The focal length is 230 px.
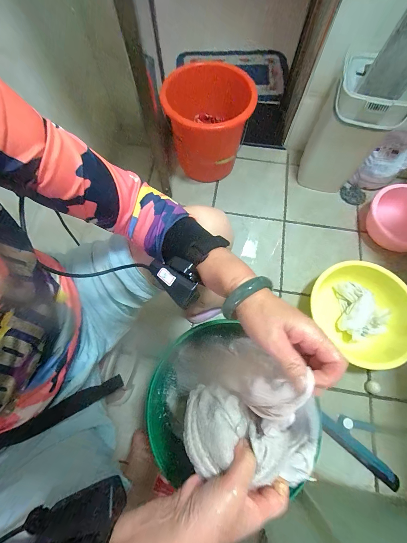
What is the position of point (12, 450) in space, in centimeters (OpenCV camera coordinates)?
(-27.7, 25.9, 33.9)

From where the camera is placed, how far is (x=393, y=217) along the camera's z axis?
3.127ft

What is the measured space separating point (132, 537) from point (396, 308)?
0.868 meters

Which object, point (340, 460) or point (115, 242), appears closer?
point (115, 242)

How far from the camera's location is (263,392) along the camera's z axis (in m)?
0.246

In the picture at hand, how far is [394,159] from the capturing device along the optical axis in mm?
894

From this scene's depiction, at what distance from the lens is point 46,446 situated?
0.353 metres

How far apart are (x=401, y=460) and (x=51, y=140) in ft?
3.655

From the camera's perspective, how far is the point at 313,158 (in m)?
0.987

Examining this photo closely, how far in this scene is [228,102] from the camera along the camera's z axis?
847mm

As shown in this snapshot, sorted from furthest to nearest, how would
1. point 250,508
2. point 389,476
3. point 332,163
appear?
point 332,163
point 389,476
point 250,508

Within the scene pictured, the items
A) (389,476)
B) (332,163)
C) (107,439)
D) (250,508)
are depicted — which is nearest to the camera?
(250,508)

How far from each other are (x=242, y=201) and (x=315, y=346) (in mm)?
918

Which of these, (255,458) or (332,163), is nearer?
(255,458)

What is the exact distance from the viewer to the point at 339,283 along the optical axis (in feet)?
2.690

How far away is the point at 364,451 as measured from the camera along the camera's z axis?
26.93 inches

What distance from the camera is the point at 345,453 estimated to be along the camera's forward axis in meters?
0.702

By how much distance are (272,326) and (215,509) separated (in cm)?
17.0

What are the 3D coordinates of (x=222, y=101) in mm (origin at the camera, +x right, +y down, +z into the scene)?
(71, -620, 855)

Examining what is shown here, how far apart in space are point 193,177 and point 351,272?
0.728 m

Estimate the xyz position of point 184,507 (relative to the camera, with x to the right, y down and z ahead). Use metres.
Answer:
(-0.019, 0.226, 0.225)

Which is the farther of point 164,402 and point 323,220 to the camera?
point 323,220

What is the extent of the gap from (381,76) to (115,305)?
36.91 inches
